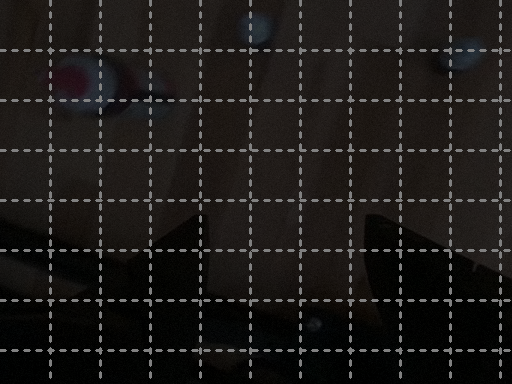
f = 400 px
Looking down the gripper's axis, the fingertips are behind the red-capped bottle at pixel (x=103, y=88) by 11 centimeters.
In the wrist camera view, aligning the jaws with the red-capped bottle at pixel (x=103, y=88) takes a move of 8 centimeters to the left and 2 centimeters up.
